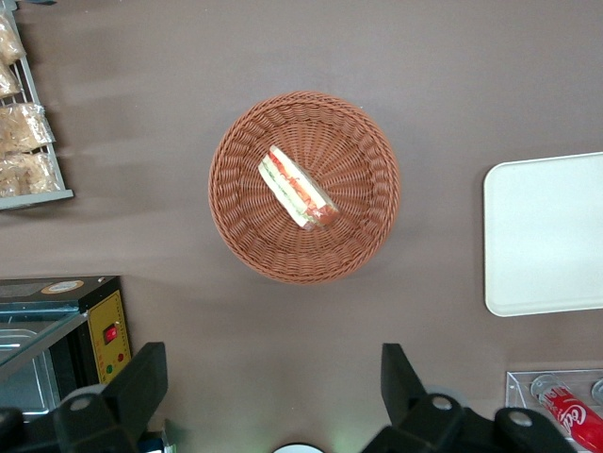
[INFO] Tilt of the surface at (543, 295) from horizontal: 0 deg
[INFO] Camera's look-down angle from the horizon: 78 deg
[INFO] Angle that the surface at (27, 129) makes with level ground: 11 deg
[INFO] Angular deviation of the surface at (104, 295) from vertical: 2 deg
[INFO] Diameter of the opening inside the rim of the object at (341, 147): 274 mm
